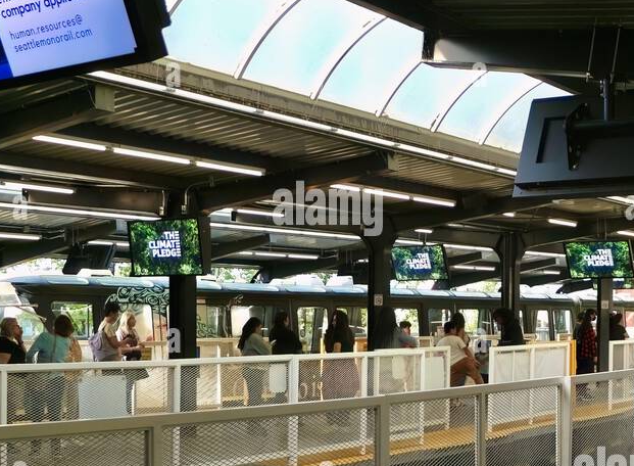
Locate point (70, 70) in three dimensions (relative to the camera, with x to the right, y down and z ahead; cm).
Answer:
(-108, -71, 538)

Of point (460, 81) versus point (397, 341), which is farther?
point (397, 341)

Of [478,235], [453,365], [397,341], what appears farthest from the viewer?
[478,235]

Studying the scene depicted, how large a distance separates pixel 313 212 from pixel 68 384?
44.3ft

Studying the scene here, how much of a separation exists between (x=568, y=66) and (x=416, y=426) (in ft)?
14.2

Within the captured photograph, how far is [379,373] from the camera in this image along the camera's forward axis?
1413 cm

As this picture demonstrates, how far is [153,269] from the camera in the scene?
19.8m

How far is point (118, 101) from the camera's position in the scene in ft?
45.9

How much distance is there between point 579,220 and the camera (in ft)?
98.2

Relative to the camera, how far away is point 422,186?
22192mm

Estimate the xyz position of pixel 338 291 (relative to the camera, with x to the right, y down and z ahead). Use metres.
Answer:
(0.56, 1.53, 31.64)

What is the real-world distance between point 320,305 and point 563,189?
21.4 metres

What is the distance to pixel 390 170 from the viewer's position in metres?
17.4

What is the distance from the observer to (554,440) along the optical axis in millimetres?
9470

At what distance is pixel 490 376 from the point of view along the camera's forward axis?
15963mm

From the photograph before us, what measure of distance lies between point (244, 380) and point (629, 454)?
12.7ft

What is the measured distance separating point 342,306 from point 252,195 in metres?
13.2

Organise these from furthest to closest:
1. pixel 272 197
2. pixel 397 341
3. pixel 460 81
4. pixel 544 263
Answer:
1. pixel 544 263
2. pixel 397 341
3. pixel 272 197
4. pixel 460 81

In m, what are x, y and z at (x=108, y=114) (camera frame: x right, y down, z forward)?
(-2.38, -1.34, 13.96)

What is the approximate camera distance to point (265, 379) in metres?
12.6

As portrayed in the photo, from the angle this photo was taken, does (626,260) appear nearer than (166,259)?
No

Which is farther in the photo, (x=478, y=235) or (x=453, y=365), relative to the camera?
(x=478, y=235)

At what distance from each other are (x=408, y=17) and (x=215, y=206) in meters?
10.1
